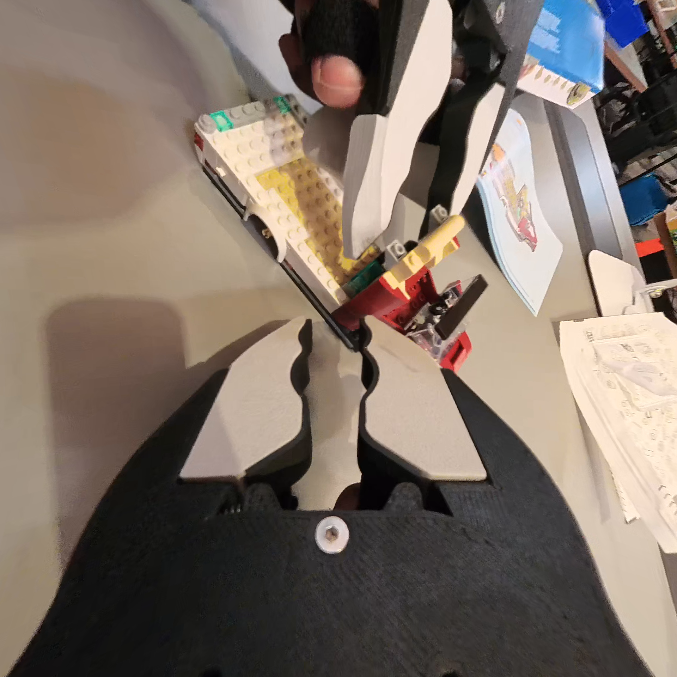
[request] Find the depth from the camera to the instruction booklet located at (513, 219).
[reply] 27.6 centimeters.
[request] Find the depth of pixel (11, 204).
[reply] 11.6 centimeters.
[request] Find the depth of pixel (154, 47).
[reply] 15.9 centimeters.
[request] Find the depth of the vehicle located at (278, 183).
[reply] 15.2 centimeters.
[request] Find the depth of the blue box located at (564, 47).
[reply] 30.0 centimeters.
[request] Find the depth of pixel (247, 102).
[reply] 18.0 centimeters.
